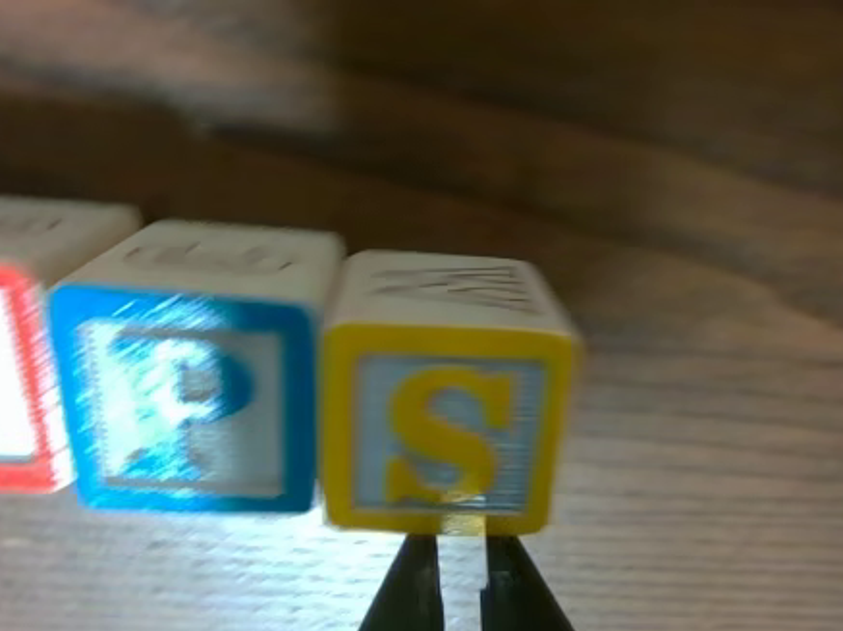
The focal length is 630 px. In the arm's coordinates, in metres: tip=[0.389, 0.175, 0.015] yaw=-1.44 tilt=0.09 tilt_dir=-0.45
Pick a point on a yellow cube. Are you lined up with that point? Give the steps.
Yellow cube: pixel (450, 340)
Spot straight below the gripper: (434, 489)
Offset right in the picture: about 0.000 m
Offset up in the picture: about 0.041 m
Picture right, in the arm's axes = (cos(yaw), sin(yaw)) = (cos(-1.44), sin(-1.44)) = (0.130, -0.991)
Picture up, in the arm's axes = (-sin(yaw), cos(yaw)) = (0.991, 0.130)
Move = offset right * picture right + offset up * picture up = 0.000 * (0.130, -0.991) + 0.041 * (0.991, 0.130) = (0.041, 0.005) m
New position = tip + move = (0.389, 0.175) + (0.041, 0.005) = (0.430, 0.180) m
Distance to move = sqrt(0.041^2 + 0.005^2) = 0.041 m
Lined up (within 0.02 m)? 0.041 >= 0.02, so no
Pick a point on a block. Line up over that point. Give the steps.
Block: pixel (184, 317)
Spot straight below the gripper: (434, 489)
Offset right in the picture: about -0.028 m
Offset up in the picture: about 0.044 m
Picture right, in the arm's axes = (cos(yaw), sin(yaw)) = (cos(-1.44), sin(-1.44)) = (0.130, -0.991)
Picture up, in the arm's axes = (-sin(yaw), cos(yaw)) = (0.991, 0.130)
Move = offset right * picture right + offset up * picture up = -0.028 * (0.130, -0.991) + 0.044 * (0.991, 0.130) = (0.040, 0.033) m
New position = tip + move = (0.389, 0.175) + (0.040, 0.033) = (0.429, 0.208) m
Distance to move = sqrt(0.040^2 + 0.033^2) = 0.052 m
Lined up before the move (within 0.02 m)? 0.052 >= 0.02, so no
